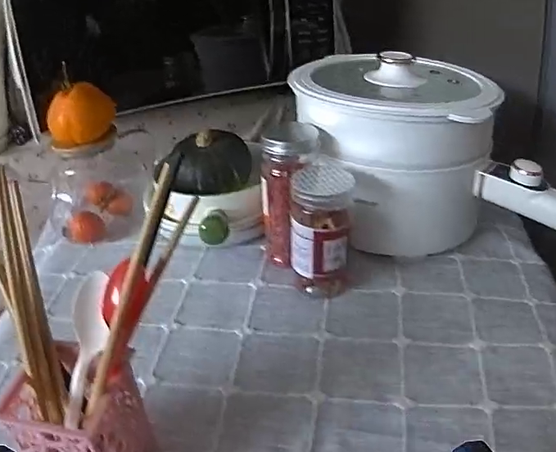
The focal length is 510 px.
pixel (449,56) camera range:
0.75 metres
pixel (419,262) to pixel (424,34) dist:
0.46 metres
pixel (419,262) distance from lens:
0.54 metres
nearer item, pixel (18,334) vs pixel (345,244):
pixel (18,334)
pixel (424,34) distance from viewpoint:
0.80 metres
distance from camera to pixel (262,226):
0.57 metres
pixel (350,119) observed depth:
0.47 metres
